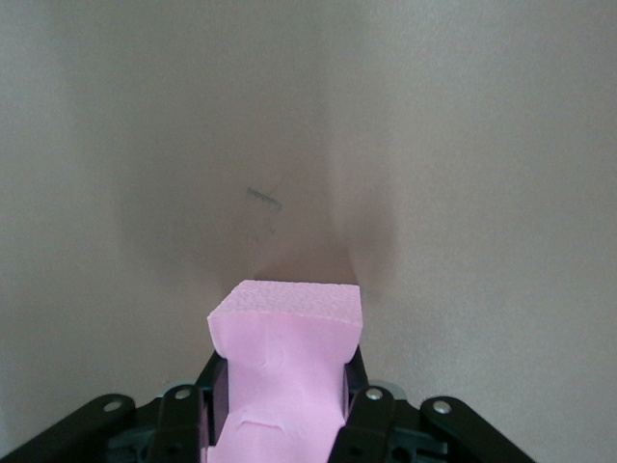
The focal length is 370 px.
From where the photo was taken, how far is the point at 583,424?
18.5 cm

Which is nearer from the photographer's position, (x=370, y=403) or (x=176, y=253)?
(x=370, y=403)

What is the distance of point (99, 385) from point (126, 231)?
0.095 metres

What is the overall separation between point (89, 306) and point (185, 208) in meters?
0.084

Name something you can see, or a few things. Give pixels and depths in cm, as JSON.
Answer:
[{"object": "pink block", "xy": [284, 367], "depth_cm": 13.7}]

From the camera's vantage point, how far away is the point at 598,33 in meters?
0.165

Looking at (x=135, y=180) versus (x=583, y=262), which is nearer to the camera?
(x=583, y=262)

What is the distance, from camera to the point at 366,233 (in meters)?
0.189

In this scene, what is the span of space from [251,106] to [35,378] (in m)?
0.209

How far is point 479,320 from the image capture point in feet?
0.612

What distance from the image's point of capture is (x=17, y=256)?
217mm

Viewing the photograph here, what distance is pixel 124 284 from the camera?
0.210 metres

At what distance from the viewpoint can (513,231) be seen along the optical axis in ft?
0.590

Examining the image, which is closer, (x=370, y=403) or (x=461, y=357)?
(x=370, y=403)

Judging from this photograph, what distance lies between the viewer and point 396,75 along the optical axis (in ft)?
0.585

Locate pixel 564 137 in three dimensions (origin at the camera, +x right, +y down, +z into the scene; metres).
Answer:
(0.118, -0.046, 0.172)

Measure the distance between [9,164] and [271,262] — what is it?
0.161 m

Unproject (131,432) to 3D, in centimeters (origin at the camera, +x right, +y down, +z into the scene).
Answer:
(-5.1, 5.6, 10.5)
